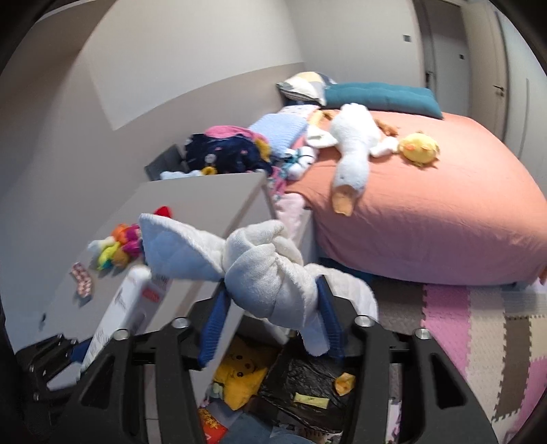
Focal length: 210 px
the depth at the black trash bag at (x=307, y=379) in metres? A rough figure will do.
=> 0.68 meters
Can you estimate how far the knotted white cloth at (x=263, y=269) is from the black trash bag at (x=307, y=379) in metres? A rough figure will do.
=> 0.83 meters
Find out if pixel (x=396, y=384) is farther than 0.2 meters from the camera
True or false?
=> true
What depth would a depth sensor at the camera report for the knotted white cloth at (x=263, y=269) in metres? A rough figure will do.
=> 0.10 meters
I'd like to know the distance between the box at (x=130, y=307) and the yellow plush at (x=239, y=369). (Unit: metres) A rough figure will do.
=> 0.77 meters
